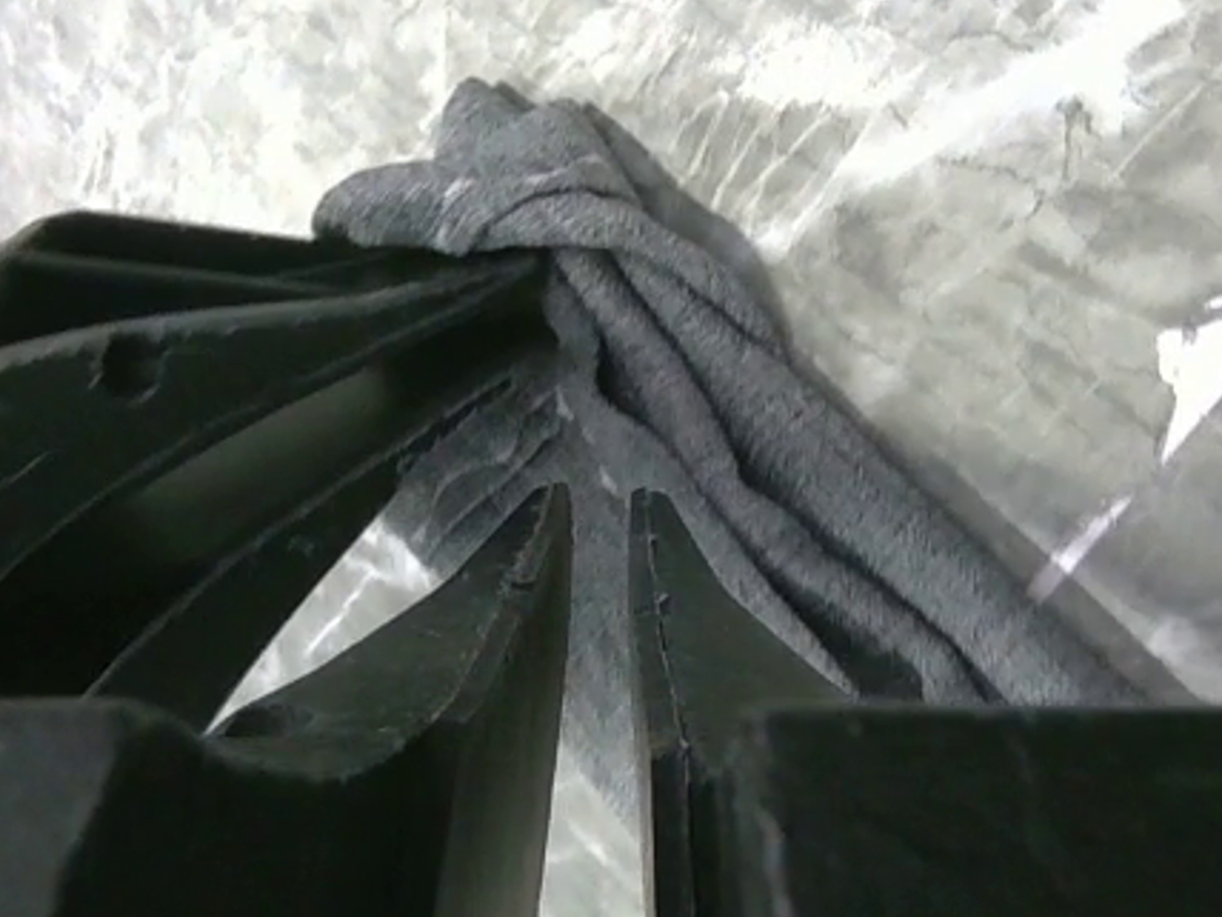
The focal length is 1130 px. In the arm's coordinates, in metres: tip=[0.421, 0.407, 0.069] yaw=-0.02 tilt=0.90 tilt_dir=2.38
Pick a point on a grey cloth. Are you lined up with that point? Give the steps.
Grey cloth: at (675, 392)
Going straight down, the gripper lands at: (770, 441)
Gap right in the image ≈ -0.015 m
Gap up in the image ≈ 0.006 m
Image right, in the arm's axes = (cos(yaw), sin(yaw)) = (cos(-0.02), sin(-0.02)) = (1.000, -0.020)
Image up, in the arm's axes = (-sin(yaw), cos(yaw)) = (0.020, 1.000)
Move = gap right · image right + gap up · image up = -0.015 · (1.000, -0.020) + 0.006 · (0.020, 1.000) = (-0.015, 0.006) m
Goal = tip + move = (0.421, 0.407) + (-0.015, 0.006) = (0.406, 0.413) m
Length of the move = √((-0.015)² + 0.006²) = 0.016 m
Lined up (within 0.02 m)? 0.016 < 0.02, so yes
